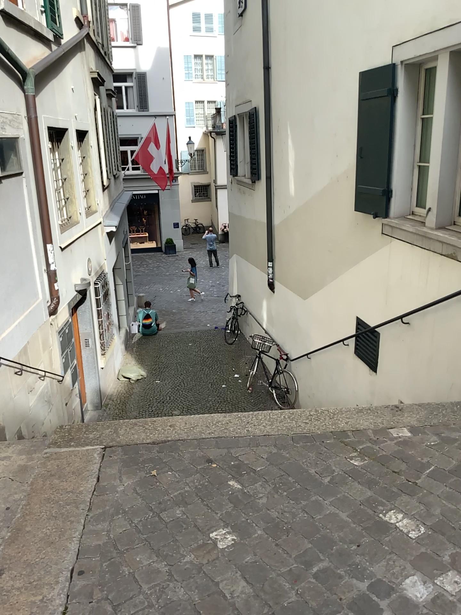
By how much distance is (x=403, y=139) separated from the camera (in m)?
4.39

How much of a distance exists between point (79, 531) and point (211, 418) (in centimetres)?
110

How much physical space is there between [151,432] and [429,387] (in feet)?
9.06

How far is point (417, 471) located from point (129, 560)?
139 cm

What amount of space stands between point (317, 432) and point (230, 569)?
110 cm

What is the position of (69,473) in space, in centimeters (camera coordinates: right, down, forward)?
(-80, 86, 256)

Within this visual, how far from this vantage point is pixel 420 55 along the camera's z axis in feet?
13.5

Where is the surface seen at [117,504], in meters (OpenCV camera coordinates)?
(-0.51, 0.93, 2.33)

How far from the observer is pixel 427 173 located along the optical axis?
4.31m

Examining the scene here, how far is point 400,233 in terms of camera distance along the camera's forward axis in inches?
179

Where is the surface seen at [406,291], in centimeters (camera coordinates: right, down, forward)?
(159, -9, 461)

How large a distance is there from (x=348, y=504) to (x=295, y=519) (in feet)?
0.83

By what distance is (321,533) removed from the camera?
6.85 feet

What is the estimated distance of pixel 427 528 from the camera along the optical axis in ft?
6.82

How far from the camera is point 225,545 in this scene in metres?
2.04

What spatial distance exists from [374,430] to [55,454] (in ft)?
5.80

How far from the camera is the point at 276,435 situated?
287 cm

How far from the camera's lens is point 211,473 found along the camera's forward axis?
2.55 metres
